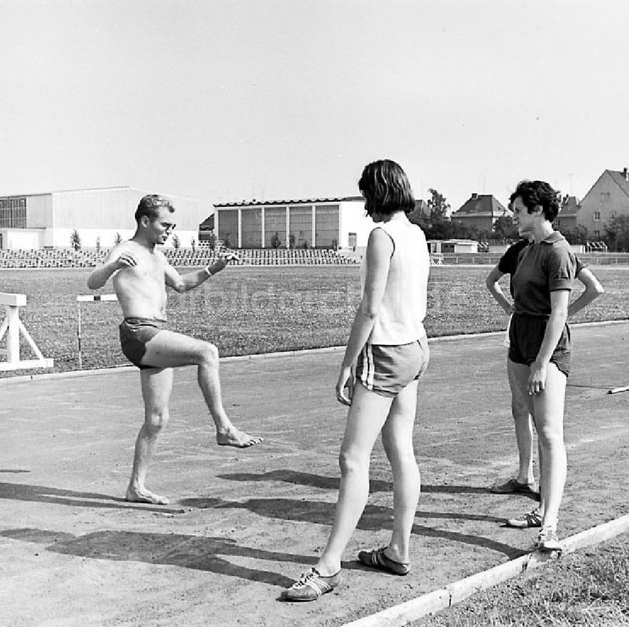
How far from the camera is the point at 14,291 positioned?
40312mm

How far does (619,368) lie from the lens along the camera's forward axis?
44.9ft

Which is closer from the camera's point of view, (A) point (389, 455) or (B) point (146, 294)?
(A) point (389, 455)

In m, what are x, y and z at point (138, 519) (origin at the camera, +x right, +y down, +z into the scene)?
(-1.07, 1.24, 6.01)

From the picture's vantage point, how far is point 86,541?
18.2ft

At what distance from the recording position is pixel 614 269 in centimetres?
7506

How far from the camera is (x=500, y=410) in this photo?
33.3 feet

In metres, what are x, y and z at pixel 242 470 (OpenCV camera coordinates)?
(-0.54, 1.17, 7.40)

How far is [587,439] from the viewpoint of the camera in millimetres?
8516

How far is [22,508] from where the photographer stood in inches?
248

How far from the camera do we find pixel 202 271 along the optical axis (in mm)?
6613

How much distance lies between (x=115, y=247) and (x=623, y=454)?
4310 millimetres

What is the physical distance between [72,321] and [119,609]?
2009 centimetres

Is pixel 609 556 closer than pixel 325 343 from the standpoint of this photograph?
Yes

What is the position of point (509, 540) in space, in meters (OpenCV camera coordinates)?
(1.09, 1.27, 5.57)

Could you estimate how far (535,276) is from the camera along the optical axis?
548cm

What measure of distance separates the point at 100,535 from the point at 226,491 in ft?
3.99

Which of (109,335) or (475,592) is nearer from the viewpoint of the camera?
(475,592)

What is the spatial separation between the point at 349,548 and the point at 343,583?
61cm

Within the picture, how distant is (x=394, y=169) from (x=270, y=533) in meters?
2.31

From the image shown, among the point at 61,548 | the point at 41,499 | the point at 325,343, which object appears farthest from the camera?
the point at 325,343

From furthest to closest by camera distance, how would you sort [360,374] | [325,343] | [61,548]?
1. [325,343]
2. [61,548]
3. [360,374]

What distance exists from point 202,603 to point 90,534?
1400 millimetres
